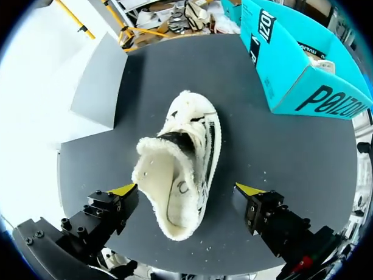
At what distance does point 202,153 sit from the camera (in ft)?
0.530

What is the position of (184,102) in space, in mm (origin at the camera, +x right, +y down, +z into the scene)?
(-3, -55, 187)

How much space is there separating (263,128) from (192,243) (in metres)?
0.277

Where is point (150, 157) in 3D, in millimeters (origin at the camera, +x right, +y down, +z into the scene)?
(-47, 22, 160)

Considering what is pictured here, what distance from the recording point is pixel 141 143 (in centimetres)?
11.4

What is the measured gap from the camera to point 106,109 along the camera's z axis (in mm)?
275

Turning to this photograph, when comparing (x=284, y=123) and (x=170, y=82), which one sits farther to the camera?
(x=170, y=82)

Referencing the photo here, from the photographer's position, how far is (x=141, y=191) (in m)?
0.248

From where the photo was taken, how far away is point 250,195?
7.9 cm

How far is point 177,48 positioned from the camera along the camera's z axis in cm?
31.5

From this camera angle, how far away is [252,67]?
9.93 inches

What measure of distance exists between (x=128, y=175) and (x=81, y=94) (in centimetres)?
20.9

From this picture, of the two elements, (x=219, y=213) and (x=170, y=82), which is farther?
(x=170, y=82)

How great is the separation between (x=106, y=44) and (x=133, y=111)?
0.234m

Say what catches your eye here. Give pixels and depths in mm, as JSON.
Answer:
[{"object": "cream fleece-lined shoe", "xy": [180, 155], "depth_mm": 110}]

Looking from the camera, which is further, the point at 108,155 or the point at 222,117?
the point at 108,155

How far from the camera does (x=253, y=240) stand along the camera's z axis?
17.6cm

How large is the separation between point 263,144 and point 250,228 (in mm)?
187
